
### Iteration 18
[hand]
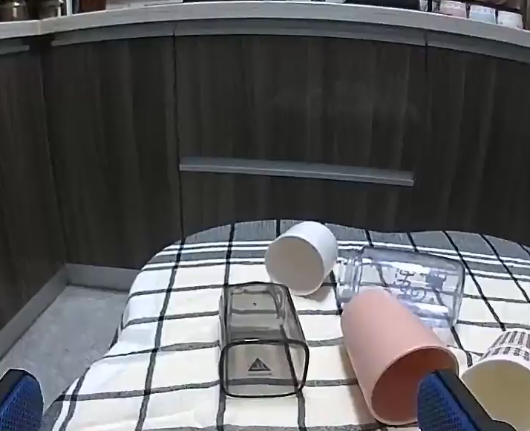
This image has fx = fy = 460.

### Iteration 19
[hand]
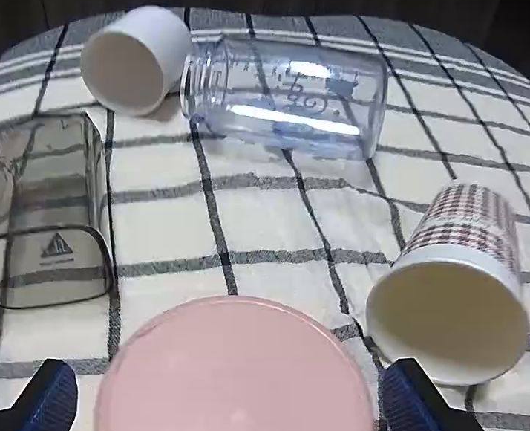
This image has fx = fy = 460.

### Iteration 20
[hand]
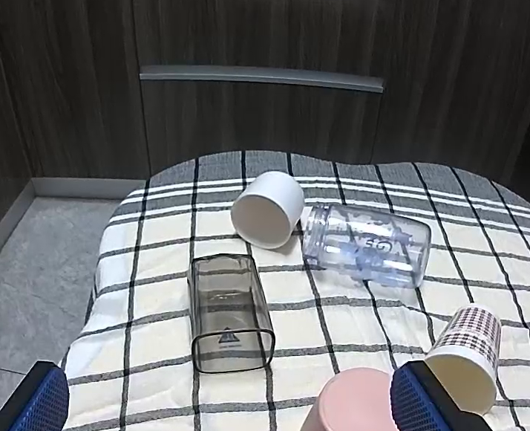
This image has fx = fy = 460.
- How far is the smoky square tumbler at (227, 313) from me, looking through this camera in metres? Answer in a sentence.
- The distance from the camera to the smoky square tumbler at (227, 313) is 0.42 m.
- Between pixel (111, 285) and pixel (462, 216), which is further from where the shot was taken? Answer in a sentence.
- Of the two, pixel (462, 216) and pixel (111, 285), the farther is pixel (462, 216).
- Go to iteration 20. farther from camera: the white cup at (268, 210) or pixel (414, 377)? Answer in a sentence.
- When the white cup at (268, 210) and pixel (414, 377) are compared by camera distance, the farther is the white cup at (268, 210).
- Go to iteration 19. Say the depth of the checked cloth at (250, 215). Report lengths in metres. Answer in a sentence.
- As far as I can tell, the checked cloth at (250, 215) is 0.26 m from the camera.
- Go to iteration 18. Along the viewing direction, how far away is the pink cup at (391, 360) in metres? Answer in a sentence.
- From where the picture was taken, the pink cup at (391, 360) is about 0.29 m away.
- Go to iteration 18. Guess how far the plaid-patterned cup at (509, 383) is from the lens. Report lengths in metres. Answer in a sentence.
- The plaid-patterned cup at (509, 383) is at a depth of 0.28 m.
